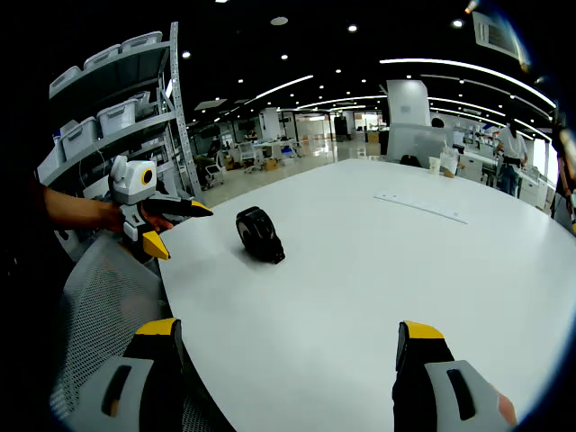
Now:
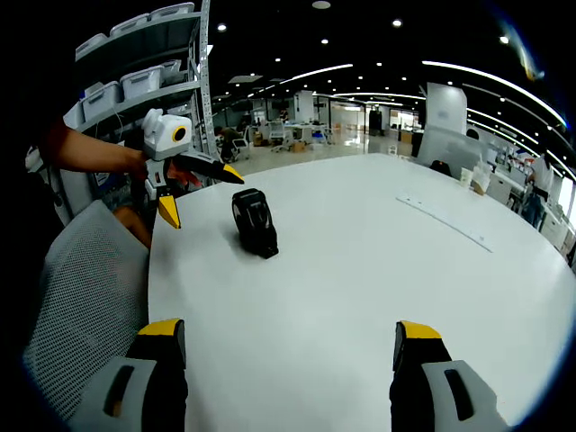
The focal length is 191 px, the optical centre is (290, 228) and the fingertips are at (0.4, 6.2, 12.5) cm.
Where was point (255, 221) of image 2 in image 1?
[262, 233]
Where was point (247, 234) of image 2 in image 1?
[256, 245]
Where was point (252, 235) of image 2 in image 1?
[260, 245]
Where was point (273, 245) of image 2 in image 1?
[280, 251]
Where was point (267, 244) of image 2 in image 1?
[275, 251]
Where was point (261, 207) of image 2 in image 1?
[266, 220]
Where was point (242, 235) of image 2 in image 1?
[249, 248]
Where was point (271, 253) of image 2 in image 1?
[279, 258]
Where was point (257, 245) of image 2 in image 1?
[266, 253]
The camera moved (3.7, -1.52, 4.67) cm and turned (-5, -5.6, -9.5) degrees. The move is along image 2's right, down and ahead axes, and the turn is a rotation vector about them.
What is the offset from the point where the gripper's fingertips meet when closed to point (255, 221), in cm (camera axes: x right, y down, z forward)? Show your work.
Match in image 1: (262, 233)
Lens distortion: small
With the camera's turn undone = (262, 233) rotated by (5, 5.6, 9.5) degrees = (282, 213)
Parallax in x = 282 - 255 = 27 px
Pixels from centre = 282 - 290 = -8 px
Depth = (focal length * move right - pixels from centre * move ahead) / parallax = (191 * 3.7 - (-8) * 4.67) / 27 = (706.7 - (-37.36)) / 27 = 744.06 / 27 = 27.6 cm
Right of the camera = (x - centre x) * depth / focal length = (255 - 290) * 27.6 / 191 = -5.1 cm
Down from the camera = (y - centre y) * depth / focal length = (221 - 228) * 27.6 / 191 = -1.0 cm
Offset = (right, down, depth) - fingertips = (-5.1, -1.0, 27.6) - (0.4, 6.2, 12.5) = (-5.5, -7.2, 15.1) cm
Is that point where the fingertips would close? no
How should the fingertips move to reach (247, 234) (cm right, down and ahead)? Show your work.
Match in image 1: (256, 245)
Lens distortion: small
With the camera's turn undone = (256, 245) rotated by (5, 5.6, 9.5) degrees = (274, 224)
Parallax in x = 274 - 247 = 27 px
Pixels from centre = 274 - 290 = -16 px
Depth = (focal length * move right - pixels from centre * move ahead) / parallax = (191 * 3.7 - (-16) * 4.67) / 27 = (706.7 - (-74.72)) / 27 = 781.42 / 27 = 28.9 cm
Right of the camera ~ -6.7 cm
Down from the camera ~ 0.9 cm
Offset = (right, down, depth) - fingertips = (-6.7, 0.9, 28.9) - (0.4, 6.2, 12.5) = (-7.1, -5.3, 16.4) cm
Is that point where the fingertips would close? no
